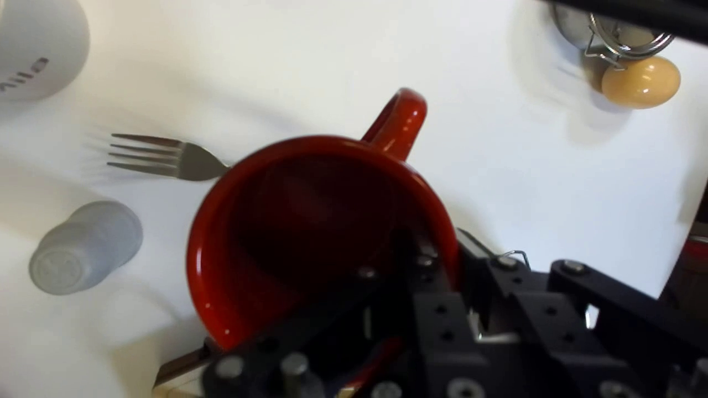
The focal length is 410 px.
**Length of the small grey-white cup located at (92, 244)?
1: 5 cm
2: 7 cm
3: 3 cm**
2

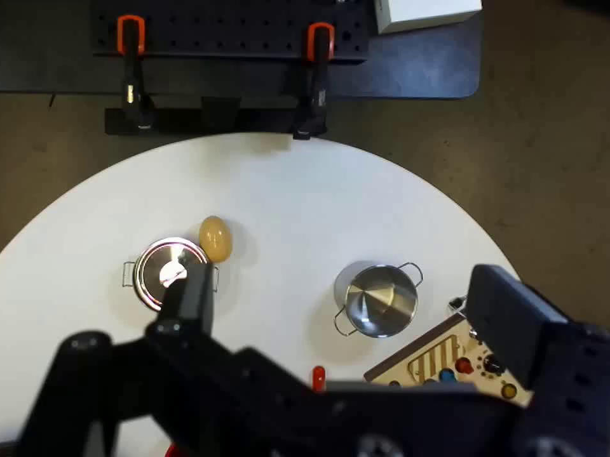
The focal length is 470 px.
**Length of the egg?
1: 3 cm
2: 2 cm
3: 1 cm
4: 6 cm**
4

